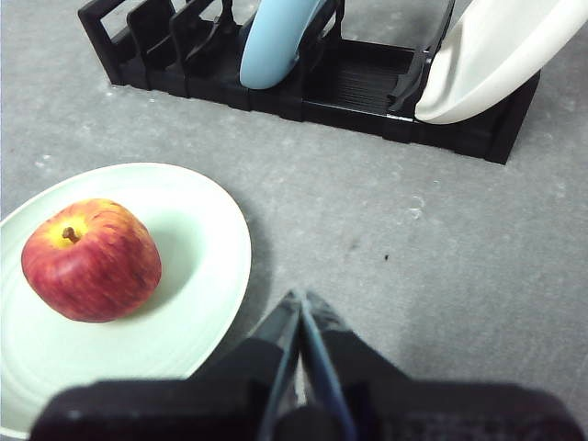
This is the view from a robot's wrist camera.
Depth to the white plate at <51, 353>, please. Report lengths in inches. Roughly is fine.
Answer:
10 in
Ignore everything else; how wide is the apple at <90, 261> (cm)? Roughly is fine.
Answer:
7 cm
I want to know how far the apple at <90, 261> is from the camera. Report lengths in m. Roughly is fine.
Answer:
0.23 m
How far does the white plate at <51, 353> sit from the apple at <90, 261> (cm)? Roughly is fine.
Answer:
8 cm
